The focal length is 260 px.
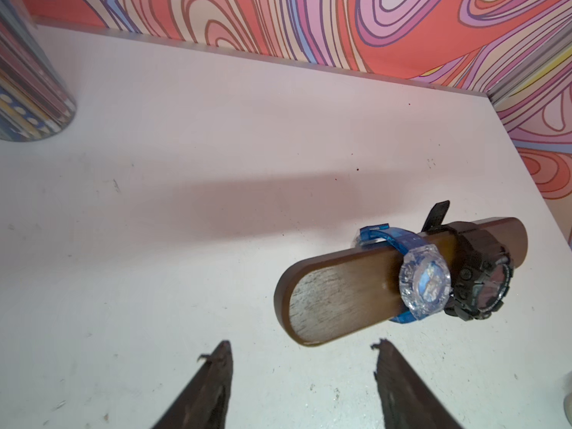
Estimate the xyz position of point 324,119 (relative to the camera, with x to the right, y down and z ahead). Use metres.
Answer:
(0.066, -0.149, 0.422)

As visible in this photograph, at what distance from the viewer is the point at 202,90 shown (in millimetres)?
367

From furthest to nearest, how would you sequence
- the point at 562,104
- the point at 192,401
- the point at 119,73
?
the point at 562,104, the point at 119,73, the point at 192,401

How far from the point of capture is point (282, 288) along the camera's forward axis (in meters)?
0.145

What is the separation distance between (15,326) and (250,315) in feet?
0.628

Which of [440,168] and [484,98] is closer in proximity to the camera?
[440,168]

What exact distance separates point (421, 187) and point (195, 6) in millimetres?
441

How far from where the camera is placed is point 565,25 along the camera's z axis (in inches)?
20.33

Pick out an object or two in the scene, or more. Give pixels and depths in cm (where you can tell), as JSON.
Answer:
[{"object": "clear blue watch", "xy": [424, 283]}, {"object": "black watch", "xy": [481, 281], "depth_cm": 17.5}]

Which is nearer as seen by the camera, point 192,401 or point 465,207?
point 192,401

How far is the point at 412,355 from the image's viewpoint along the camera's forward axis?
318 millimetres

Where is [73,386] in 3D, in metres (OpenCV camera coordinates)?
(-0.172, 0.131, 0.223)

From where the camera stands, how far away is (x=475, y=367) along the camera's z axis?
337 millimetres

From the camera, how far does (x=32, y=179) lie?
267 millimetres

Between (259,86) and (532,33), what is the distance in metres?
0.629

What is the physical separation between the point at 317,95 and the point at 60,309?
1.376ft

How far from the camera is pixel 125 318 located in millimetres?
249

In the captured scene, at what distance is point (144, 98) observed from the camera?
1.100ft
